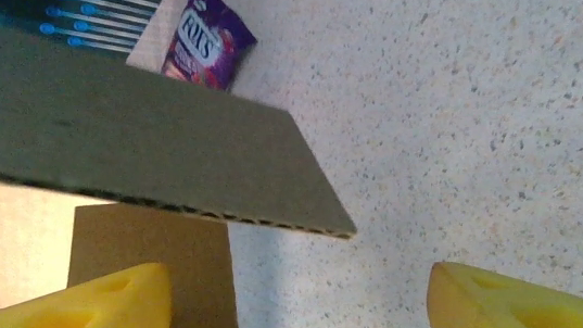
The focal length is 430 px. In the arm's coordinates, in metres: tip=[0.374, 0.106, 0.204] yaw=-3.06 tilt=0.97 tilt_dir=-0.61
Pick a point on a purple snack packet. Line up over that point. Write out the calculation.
Purple snack packet: pixel (212, 38)
Where the gripper would land: (576, 214)
Gap right in the picture ≈ -0.306 m
Gap up in the picture ≈ 0.159 m
Picture right, in the arm's axes = (cos(yaw), sin(yaw)) = (cos(-3.06), sin(-3.06)) = (-0.997, -0.082)
Picture up, in the arm's axes = (-sin(yaw), cos(yaw)) = (0.082, -0.997)
Move = gap right * picture right + gap up * picture up = -0.306 * (-0.997, -0.082) + 0.159 * (0.082, -0.997) = (0.318, -0.133) m
Goal = tip + move = (0.374, 0.106) + (0.318, -0.133) = (0.692, -0.027) m
Distance to move = sqrt(0.318^2 + (-0.133)^2) = 0.345 m
Lined up before moving (within 0.02 m)? 0.345 >= 0.02, so no
